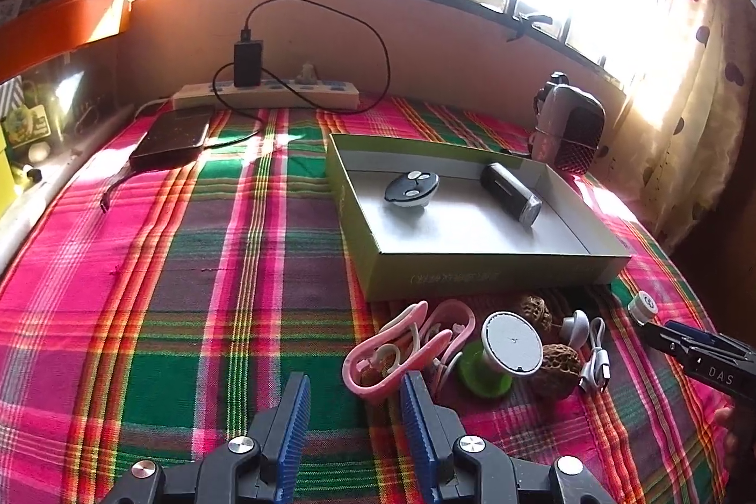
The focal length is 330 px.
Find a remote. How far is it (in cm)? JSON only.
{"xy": [411, 188], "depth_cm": 23.5}
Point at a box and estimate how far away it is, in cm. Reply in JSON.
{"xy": [494, 276], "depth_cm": 18.4}
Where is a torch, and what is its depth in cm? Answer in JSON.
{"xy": [510, 193], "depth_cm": 25.7}
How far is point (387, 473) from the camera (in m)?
0.122
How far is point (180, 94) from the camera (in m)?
0.338
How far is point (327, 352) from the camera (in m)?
0.156
